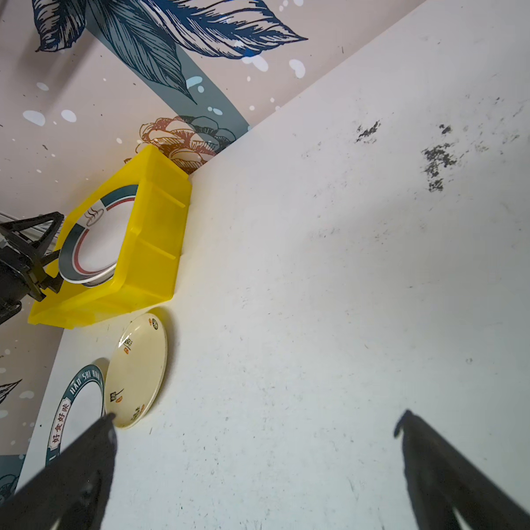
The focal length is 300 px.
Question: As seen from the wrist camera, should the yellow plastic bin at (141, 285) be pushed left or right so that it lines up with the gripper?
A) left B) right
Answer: B)

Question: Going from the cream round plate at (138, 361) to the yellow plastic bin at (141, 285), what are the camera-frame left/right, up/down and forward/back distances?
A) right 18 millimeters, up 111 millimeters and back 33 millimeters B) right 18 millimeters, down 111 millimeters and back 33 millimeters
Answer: A)

